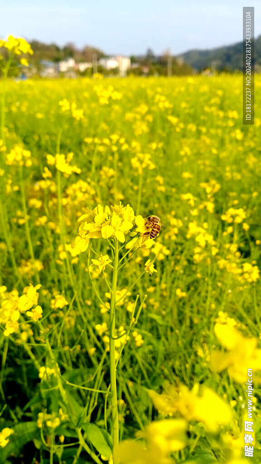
Query: If you measured the yellow blossom in foreground near (x=193, y=405) with a tape, what would you get along its longest side? [centimeters]
Result: 4.7cm.
Query: Quick one: is the rapeseed flower cluster near (x=111, y=226) under 2cm wide?
Result: No.
Query: How far is the green stem near (x=26, y=221) from me, looking through this camera? [centimeters]
Result: 57.0cm.
Query: Tell me the distance from the viewpoint to the rapeseed flower cluster near (x=111, y=226). [centimeters]
Result: 29.2cm.
